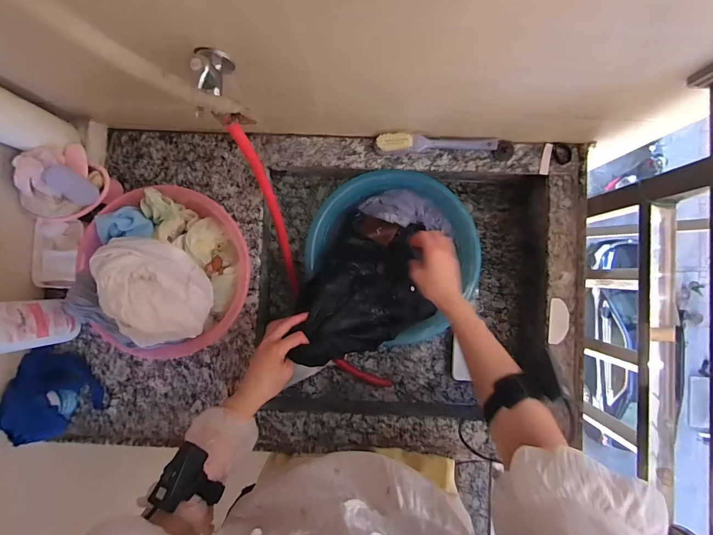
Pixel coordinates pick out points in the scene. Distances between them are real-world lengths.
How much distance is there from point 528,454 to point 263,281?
630 mm

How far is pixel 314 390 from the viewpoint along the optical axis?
2.775 ft

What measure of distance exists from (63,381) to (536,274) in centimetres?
97.5

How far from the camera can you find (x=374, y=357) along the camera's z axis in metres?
0.849

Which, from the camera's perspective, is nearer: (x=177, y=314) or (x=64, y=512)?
(x=177, y=314)

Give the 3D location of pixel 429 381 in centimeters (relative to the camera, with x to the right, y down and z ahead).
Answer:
(16.9, 26.6, 84.4)

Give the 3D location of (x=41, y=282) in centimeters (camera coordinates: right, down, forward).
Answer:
(-57.7, 2.7, 66.5)

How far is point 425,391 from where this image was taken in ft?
2.764

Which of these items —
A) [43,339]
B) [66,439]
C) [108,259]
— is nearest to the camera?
[108,259]

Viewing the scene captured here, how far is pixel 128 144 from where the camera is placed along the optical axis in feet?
2.296

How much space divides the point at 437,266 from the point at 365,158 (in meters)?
0.260

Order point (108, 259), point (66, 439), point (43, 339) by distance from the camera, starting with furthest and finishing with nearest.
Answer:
1. point (66, 439)
2. point (43, 339)
3. point (108, 259)

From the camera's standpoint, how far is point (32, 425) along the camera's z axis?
60.1cm

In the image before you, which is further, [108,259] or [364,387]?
[364,387]

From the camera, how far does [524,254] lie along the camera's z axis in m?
0.860

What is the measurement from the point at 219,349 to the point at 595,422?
2.318 feet

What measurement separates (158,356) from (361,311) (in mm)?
393

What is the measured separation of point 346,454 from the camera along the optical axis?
487mm

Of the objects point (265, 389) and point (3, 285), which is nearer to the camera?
point (265, 389)

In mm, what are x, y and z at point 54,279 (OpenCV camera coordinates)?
(-568, 23, 682)

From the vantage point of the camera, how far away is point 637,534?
28.2 centimetres

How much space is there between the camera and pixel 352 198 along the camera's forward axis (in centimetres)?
76.0

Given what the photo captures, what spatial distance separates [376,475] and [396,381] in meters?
0.425
